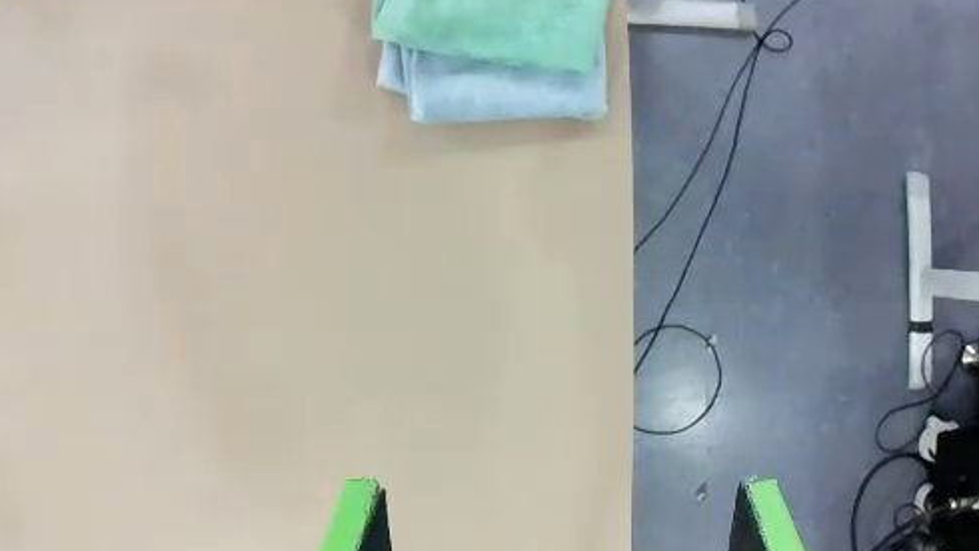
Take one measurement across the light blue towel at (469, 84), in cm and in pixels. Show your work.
Physical size: about 17.8 cm
Opposite edges: (378, 83), (606, 87)
Apparent size = sqrt((606 - 378)^2 + (87 - 83)^2) = 228 px
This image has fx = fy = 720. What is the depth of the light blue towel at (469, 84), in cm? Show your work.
Distance from the camera = focal length * physical size / apparent size = 720 * 17.8 / 228 = 56.2 cm
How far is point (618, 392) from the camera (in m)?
0.578
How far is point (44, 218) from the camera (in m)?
0.520
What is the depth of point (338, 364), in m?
0.555
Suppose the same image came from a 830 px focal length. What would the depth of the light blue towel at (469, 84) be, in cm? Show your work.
Distance from the camera = focal length * physical size / apparent size = 830 * 17.8 / 228 = 64.8 cm
